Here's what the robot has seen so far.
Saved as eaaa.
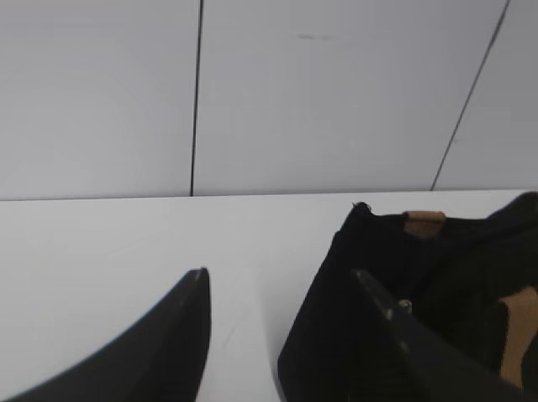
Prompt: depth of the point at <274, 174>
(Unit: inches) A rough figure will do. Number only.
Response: 23

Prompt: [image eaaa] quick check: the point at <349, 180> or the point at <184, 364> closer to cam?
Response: point at <184, 364>

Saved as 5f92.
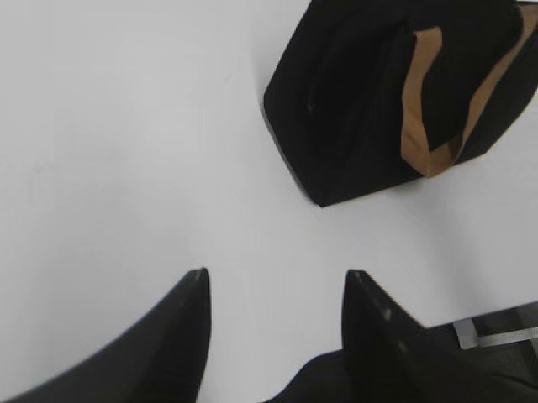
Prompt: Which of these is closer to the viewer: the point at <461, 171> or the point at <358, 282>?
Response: point at <358, 282>

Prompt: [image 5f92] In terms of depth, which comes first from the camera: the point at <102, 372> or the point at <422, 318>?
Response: point at <102, 372>

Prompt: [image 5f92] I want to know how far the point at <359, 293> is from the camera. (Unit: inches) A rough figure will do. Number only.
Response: 4

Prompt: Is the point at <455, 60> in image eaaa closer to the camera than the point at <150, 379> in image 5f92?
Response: No.

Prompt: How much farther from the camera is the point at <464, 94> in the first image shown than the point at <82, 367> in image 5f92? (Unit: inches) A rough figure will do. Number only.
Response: 20

